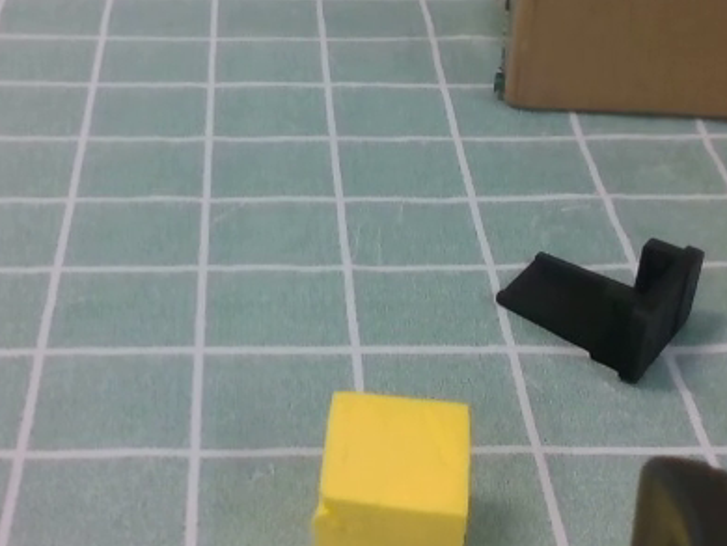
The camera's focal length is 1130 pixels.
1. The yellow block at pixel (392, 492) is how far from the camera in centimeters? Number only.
25.9
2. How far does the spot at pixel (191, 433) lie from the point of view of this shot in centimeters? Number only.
31.6
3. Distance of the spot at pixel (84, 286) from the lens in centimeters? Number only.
36.4
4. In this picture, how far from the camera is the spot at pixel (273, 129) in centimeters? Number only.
44.1
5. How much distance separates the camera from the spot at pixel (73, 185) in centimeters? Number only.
40.6
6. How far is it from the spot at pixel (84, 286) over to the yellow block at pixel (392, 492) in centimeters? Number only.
15.0
